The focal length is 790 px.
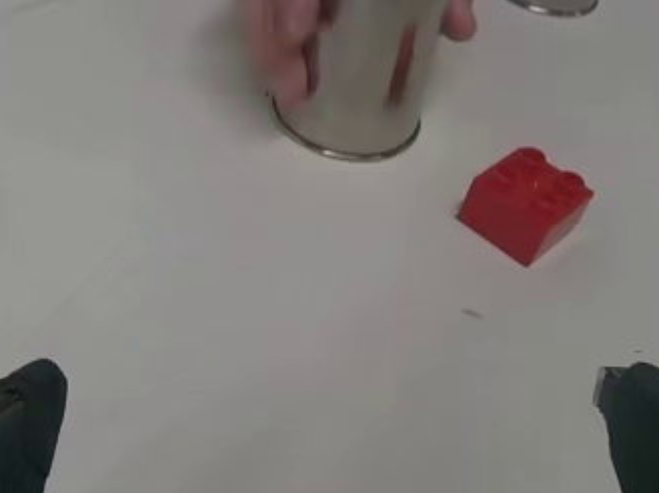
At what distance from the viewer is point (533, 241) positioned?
0.897 feet

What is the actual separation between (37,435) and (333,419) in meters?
0.135

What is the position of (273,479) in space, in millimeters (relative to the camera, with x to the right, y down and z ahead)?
(-14, 60, 199)

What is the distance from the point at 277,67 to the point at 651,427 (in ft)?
0.751

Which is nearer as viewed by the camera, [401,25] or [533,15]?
[401,25]

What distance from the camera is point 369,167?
303 millimetres

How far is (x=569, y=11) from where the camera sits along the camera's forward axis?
420 mm

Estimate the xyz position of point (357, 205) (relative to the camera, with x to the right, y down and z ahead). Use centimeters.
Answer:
(1.0, -1.4, 28.6)

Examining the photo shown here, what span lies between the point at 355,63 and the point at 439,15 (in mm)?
34

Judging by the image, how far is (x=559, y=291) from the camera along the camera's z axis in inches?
10.77

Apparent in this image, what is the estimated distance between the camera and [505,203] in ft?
0.901

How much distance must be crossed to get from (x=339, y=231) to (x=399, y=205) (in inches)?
1.13

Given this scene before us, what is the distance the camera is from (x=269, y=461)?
0.664 feet

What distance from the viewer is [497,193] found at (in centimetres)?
27.6

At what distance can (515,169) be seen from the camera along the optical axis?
28.1 centimetres

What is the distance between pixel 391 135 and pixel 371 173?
1.9 centimetres

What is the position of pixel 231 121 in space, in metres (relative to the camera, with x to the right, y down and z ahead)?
(-0.038, -0.048, 0.307)

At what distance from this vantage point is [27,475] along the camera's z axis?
84 mm

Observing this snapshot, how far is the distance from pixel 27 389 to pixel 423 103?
0.274m
